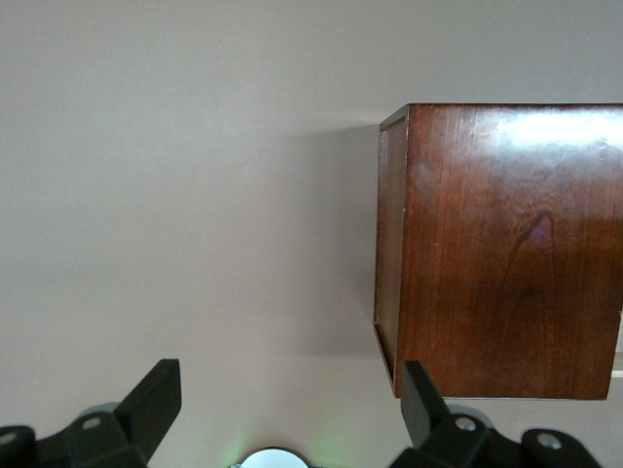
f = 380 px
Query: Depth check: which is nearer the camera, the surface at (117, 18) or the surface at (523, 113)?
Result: surface at (523, 113)
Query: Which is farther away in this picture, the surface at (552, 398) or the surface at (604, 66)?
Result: surface at (604, 66)
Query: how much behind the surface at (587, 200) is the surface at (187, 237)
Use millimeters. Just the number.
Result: 238
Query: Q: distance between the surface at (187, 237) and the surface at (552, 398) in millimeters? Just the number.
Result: 577
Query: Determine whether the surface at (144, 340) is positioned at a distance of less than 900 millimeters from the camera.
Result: yep
